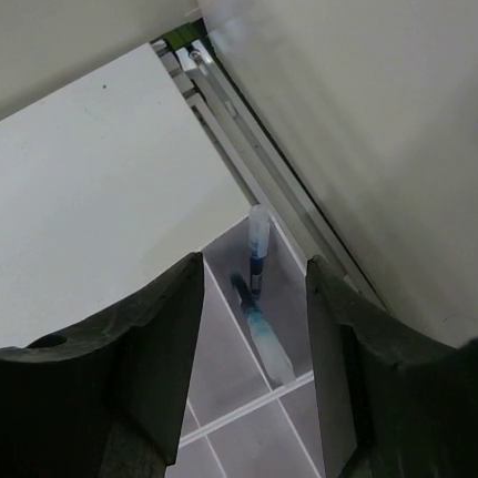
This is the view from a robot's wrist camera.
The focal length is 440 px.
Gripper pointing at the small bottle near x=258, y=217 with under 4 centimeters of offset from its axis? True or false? false
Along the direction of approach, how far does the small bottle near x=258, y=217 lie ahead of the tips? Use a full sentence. The along-axis distance from the fingertips to the small bottle near x=258, y=217 works out to 7.6 centimeters.
